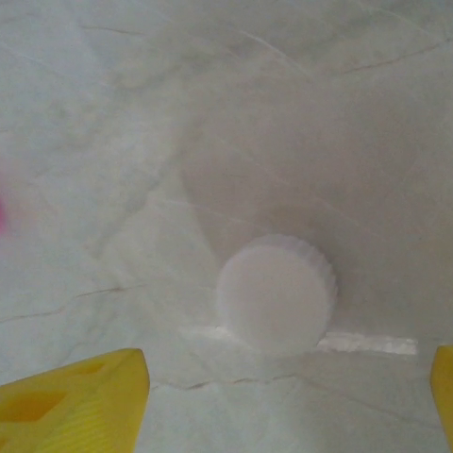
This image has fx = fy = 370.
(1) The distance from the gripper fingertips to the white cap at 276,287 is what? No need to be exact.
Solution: About 33 mm.
